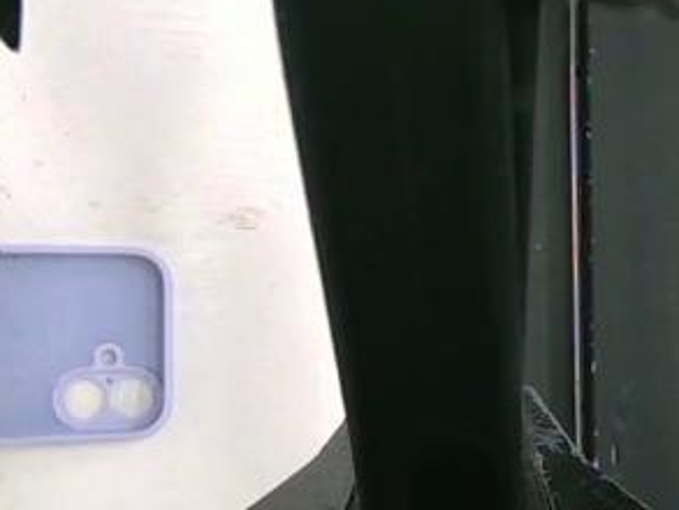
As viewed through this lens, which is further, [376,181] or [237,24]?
[237,24]

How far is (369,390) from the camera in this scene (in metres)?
0.068

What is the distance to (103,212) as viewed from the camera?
1.238 feet

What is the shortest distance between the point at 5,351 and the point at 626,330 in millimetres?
261

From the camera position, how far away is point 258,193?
1.262 ft

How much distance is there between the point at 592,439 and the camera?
399mm

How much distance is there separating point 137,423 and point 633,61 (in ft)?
0.882

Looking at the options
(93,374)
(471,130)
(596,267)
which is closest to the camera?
(471,130)

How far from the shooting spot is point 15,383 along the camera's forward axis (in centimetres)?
36.6

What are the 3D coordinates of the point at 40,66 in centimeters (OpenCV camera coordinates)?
(-11.6, -7.4, 37.9)

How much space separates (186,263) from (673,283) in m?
0.217

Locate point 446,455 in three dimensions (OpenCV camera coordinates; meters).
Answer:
(0.008, 0.016, 0.070)

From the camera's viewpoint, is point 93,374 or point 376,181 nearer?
point 376,181

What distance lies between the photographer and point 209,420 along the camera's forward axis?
37.6 cm

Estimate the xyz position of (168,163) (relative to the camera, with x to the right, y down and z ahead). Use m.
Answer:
(-0.068, -0.037, 0.381)

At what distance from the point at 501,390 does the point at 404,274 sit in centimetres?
1.3

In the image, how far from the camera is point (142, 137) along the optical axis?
381mm

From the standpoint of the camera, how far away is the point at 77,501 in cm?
36.8

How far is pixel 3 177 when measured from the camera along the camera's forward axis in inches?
14.74

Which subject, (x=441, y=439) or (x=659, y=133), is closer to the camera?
(x=441, y=439)

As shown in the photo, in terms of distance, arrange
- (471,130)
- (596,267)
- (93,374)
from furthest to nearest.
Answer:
(596,267) > (93,374) > (471,130)

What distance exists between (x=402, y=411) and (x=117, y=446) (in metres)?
0.322
